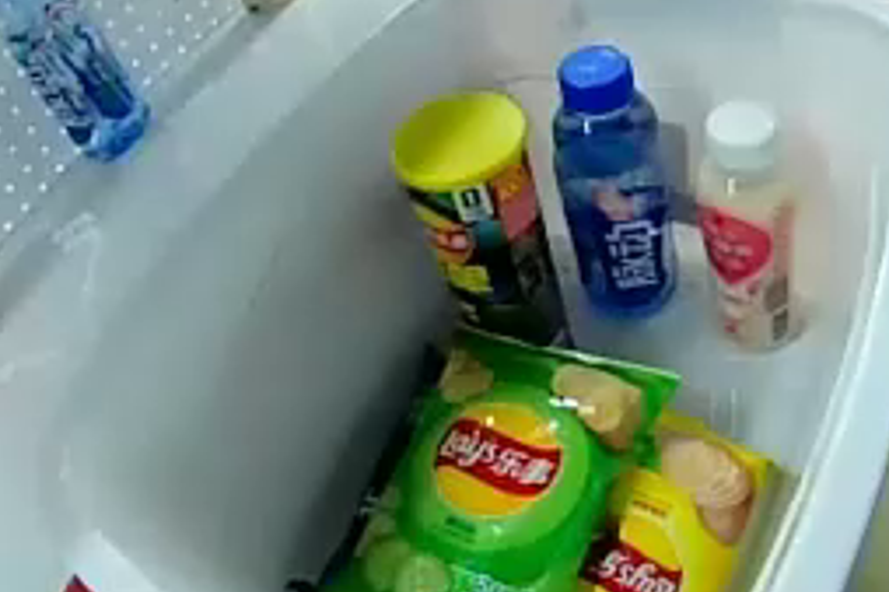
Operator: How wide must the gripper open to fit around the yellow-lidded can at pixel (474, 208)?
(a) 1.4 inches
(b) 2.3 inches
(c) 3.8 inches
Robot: b
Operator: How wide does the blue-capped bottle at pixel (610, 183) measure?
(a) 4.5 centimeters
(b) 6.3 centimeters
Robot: b
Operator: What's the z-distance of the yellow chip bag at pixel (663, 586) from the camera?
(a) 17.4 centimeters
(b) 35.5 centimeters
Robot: b
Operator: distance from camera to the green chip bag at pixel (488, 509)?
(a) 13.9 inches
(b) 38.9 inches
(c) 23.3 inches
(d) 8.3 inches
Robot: a
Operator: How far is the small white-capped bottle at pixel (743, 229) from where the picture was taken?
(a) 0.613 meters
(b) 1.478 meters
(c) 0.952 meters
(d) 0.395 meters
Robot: d
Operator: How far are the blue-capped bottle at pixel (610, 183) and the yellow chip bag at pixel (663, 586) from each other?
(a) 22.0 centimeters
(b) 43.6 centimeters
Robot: a
